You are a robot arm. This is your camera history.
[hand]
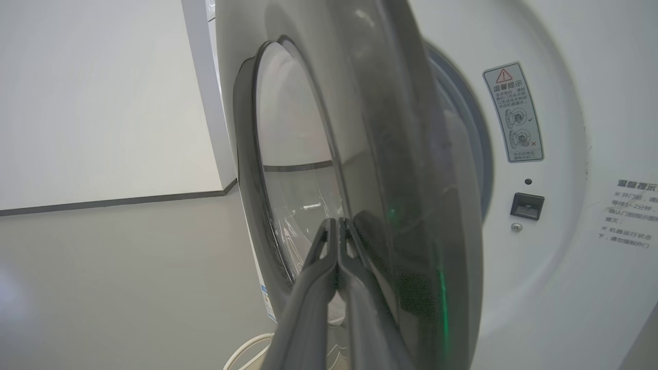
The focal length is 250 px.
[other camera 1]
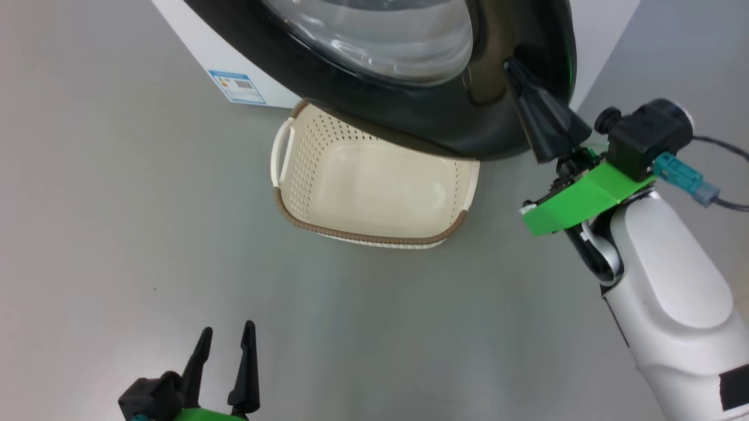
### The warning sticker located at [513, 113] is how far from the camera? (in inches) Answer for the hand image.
6.9

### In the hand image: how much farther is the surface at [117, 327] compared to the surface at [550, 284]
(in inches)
17.2

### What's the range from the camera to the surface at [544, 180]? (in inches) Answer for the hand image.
6.9

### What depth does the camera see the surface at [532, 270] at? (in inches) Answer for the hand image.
7.7

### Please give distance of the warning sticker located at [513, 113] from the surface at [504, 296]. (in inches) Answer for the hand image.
6.1

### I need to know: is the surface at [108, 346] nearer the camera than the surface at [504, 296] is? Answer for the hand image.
No

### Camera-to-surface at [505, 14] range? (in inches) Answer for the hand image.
6.2

